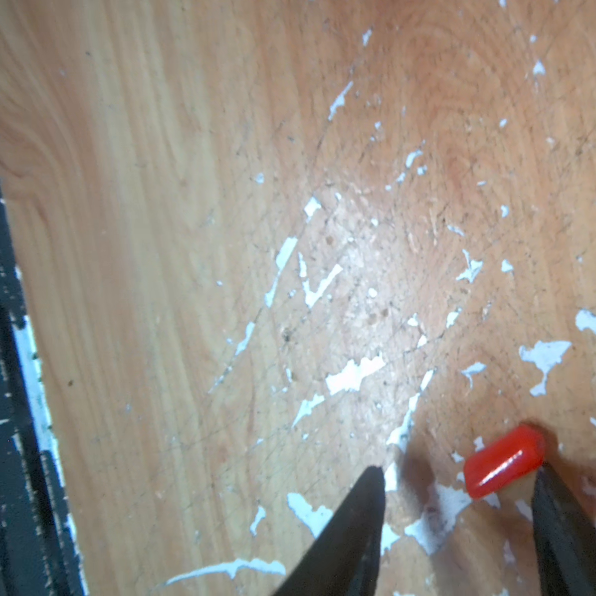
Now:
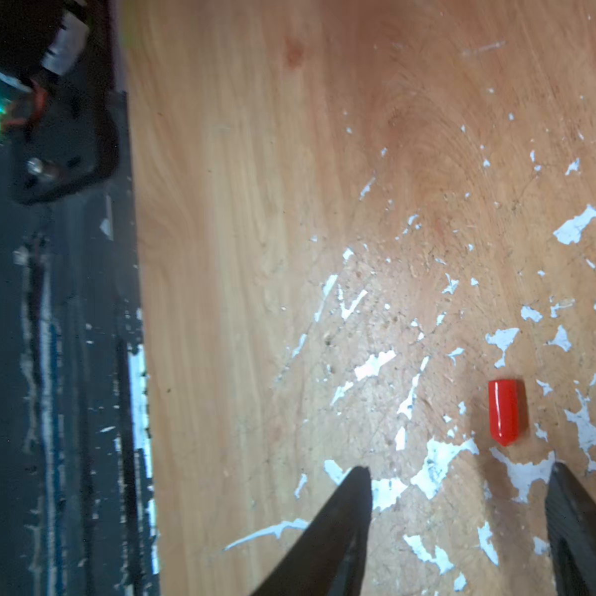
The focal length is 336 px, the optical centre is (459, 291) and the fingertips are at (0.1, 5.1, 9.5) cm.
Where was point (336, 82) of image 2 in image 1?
out of view
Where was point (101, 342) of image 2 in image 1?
out of view
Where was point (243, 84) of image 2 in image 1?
out of view
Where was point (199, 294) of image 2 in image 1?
[97, 250]
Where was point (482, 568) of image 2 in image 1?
out of view
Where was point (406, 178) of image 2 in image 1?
[403, 87]
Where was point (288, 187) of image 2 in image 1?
[214, 90]
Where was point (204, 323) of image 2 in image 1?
[108, 294]
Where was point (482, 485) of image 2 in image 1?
[501, 546]
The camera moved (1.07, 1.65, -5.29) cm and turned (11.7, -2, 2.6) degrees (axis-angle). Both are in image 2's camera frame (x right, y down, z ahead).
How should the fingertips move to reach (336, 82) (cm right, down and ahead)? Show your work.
In image 1: out of view, so can't triangulate
Depth ≈ 17.9 cm
Right of the camera ≈ -6.5 cm
Down from the camera ≈ -10.4 cm
Offset = (right, down, depth) - fingertips = (-6.5, -10.4, 17.9) - (0.1, 5.1, 9.5) = (-6.6, -15.5, 8.4) cm
Between the fingers? no
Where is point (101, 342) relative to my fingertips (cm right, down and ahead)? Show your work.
In image 1: out of view, so can't triangulate
Depth ≈ 19.2 cm
Right of the camera = (x - centre x) · depth / focal length = (101 - 459) · 19.2 / 336 = -20.5 cm
Down from the camera = (y - centre y) · depth / focal length = (342 - 291) · 19.2 / 336 = 2.9 cm
Offset = (right, down, depth) - fingertips = (-20.5, 2.9, 19.2) - (0.1, 5.1, 9.5) = (-20.6, -2.2, 9.7) cm
Between the fingers? no
